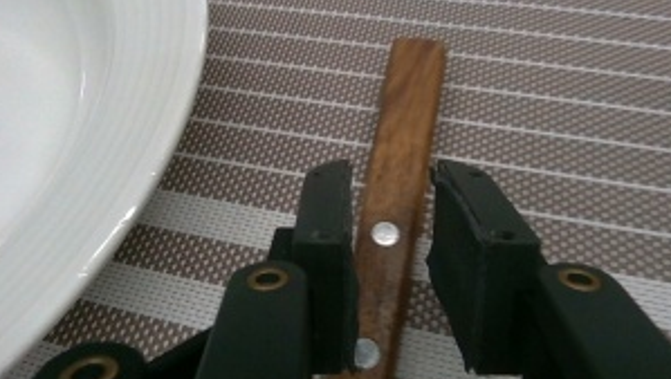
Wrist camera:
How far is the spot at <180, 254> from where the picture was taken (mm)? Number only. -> 129
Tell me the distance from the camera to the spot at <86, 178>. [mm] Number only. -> 110
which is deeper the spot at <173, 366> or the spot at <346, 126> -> spot at <346, 126>
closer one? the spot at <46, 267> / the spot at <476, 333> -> spot at <476, 333>
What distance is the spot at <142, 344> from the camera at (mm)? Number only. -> 119
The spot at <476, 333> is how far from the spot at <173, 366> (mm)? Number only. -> 44
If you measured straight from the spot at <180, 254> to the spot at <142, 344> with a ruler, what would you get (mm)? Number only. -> 23
